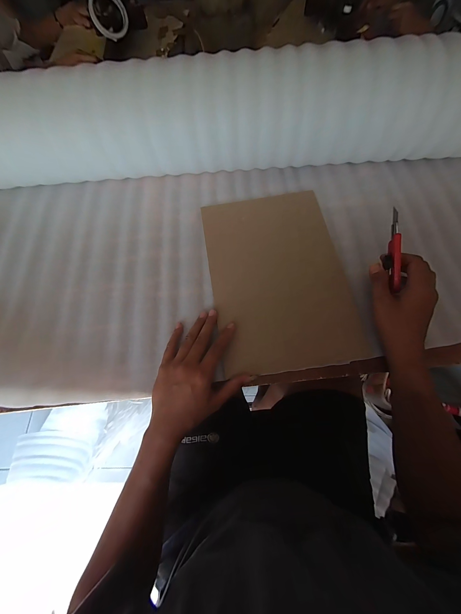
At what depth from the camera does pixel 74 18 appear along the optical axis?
90.1 centimetres

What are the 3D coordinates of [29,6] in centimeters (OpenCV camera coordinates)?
(-119.9, -179.7, 140.3)

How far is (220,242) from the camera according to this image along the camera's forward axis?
1.466ft

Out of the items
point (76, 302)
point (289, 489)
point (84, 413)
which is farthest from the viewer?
point (84, 413)

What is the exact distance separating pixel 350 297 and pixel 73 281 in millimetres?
498

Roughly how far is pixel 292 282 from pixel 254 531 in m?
0.352

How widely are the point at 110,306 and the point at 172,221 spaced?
20.7 cm

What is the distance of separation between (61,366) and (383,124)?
686 millimetres

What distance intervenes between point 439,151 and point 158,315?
0.642 m

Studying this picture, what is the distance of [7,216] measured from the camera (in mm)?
494

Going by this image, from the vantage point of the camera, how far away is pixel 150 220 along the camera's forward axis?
483 millimetres

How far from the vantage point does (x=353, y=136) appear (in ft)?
1.417

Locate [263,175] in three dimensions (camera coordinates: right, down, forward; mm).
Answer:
(73, -288, 514)

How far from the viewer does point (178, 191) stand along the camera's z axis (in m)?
0.510

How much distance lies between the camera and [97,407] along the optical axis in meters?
1.080

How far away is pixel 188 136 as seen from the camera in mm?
409

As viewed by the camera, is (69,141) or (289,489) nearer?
(289,489)

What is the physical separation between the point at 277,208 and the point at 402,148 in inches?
10.49

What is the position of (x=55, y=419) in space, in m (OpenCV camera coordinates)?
(-0.820, 0.530, 1.102)

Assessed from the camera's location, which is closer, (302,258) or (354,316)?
(354,316)

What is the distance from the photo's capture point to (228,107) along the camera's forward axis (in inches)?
15.03

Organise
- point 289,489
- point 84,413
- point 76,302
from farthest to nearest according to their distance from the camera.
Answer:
point 84,413, point 76,302, point 289,489
